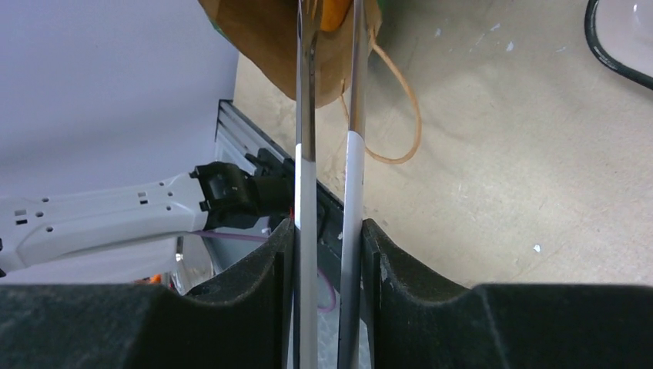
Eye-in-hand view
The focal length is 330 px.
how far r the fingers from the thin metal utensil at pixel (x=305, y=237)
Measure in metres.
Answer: 0.024 metres
